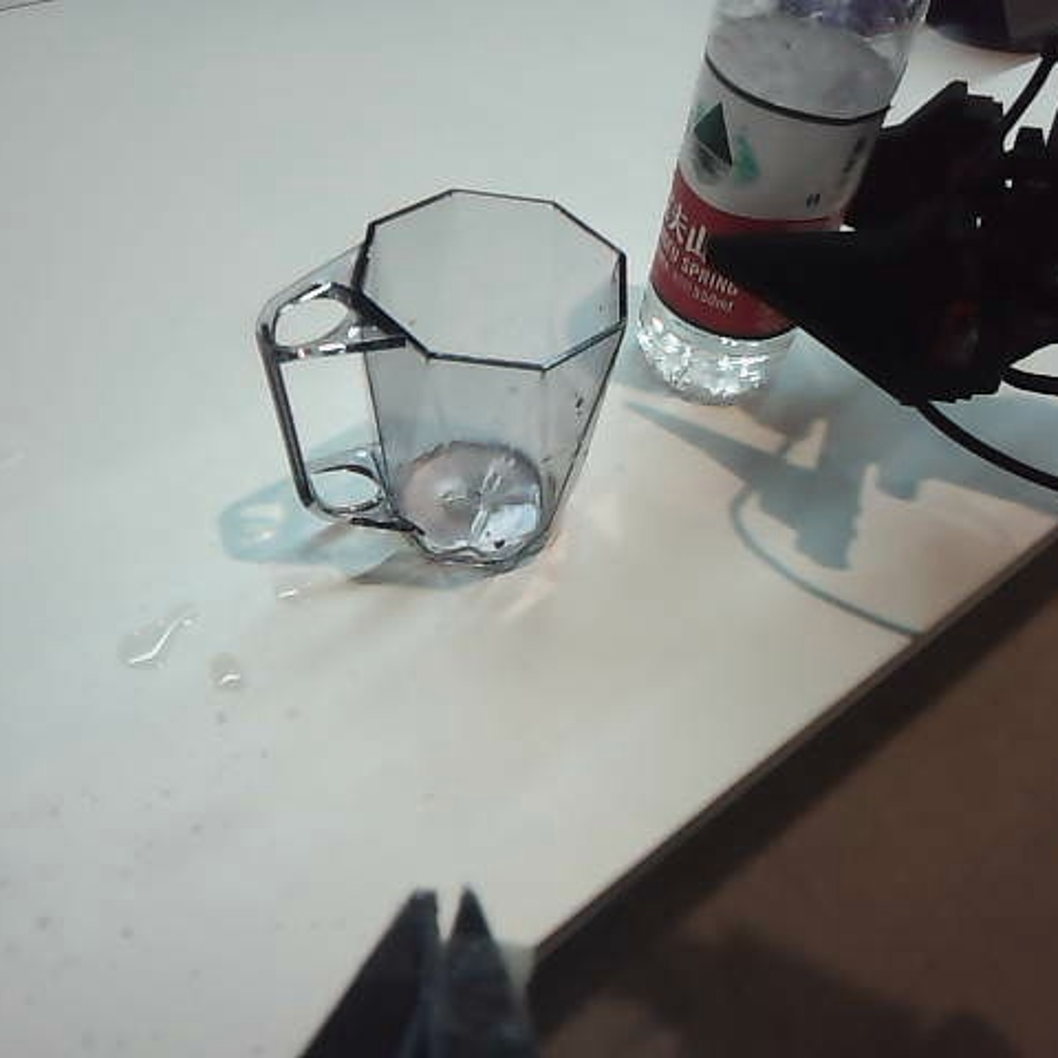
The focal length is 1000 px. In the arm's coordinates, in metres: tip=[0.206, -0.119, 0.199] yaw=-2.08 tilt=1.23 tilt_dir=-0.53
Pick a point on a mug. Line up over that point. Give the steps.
Mug: at (468, 364)
Spot straight below the gripper: below the picture
Gap right in the picture ≈ -0.006 m
Gap up in the picture ≈ 0.172 m
Picture right, in the arm's axes = (cos(yaw), sin(yaw)) = (cos(-2.08), sin(-2.08)) = (-0.487, -0.873)
Picture up, in the arm's axes = (-sin(yaw), cos(yaw)) = (0.873, -0.487)
Move = gap right · picture right + gap up · picture up = -0.006 · (-0.487, -0.873) + 0.172 · (0.873, -0.487) = (0.153, -0.079) m
New position = tip + move = (0.206, -0.119) + (0.153, -0.079) = (0.359, -0.198) m
Length of the move = √(0.153² + (-0.079)²) = 0.172 m
Lined up to begin with (within 0.02 m)? 0.172 ≥ 0.02, so no
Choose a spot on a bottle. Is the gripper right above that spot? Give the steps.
Bottle: at (763, 177)
Spot straight below the gripper: below the picture
Gap right in the picture ≈ 0.083 m
Gap up in the picture ≈ 0.268 m
Picture right, in the arm's axes = (cos(yaw), sin(yaw)) = (cos(-2.08), sin(-2.08)) = (-0.487, -0.873)
Picture up, in the arm's axes = (-sin(yaw), cos(yaw)) = (0.873, -0.487)
Move = gap right · picture right + gap up · picture up = 0.083 · (-0.487, -0.873) + 0.268 · (0.873, -0.487) = (0.194, -0.203) m
New position = tip + move = (0.206, -0.119) + (0.194, -0.203) = (0.400, -0.322) m
Length of the move = √(0.194² + (-0.203)²) = 0.281 m
Lined up (within 0.02 m)? 0.281 ≥ 0.02, so no
